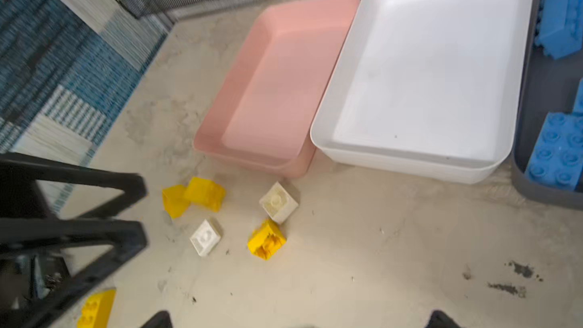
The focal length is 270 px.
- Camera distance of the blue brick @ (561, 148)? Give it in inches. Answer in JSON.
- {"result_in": 8.5}
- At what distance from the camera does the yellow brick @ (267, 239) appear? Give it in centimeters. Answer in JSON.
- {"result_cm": 28.9}
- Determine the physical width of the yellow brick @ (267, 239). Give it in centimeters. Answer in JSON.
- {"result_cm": 3.6}
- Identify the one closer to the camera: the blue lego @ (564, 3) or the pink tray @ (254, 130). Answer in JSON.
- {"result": "blue lego"}
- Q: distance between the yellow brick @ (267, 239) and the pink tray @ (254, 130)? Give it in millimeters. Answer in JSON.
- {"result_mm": 177}
